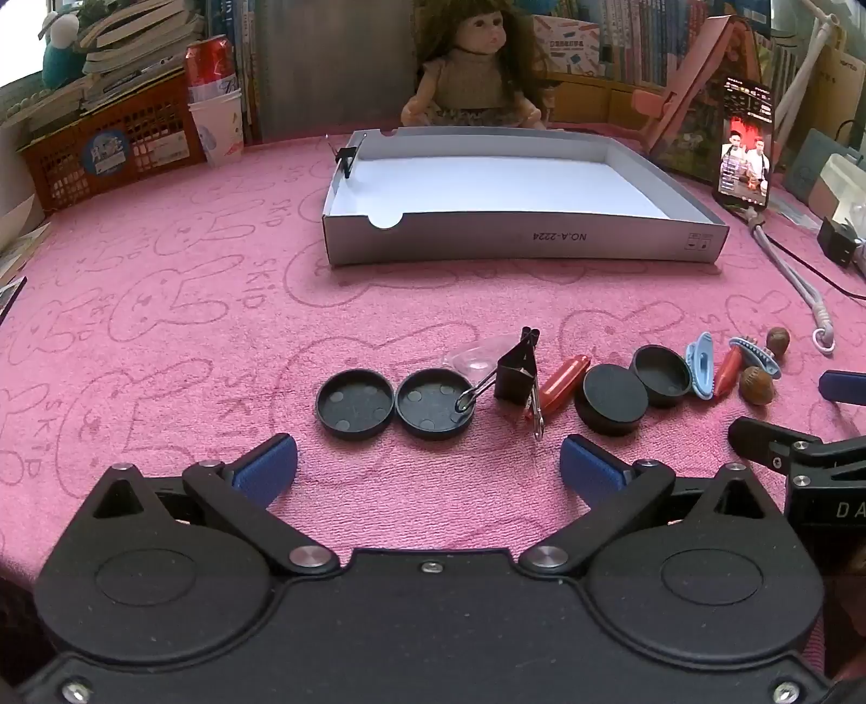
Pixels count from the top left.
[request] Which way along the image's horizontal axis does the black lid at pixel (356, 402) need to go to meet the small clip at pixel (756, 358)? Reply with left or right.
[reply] right
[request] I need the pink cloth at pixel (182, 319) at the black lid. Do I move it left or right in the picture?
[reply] right
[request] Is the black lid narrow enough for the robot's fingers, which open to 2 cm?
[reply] no
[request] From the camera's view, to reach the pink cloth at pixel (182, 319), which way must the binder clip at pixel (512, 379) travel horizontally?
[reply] left
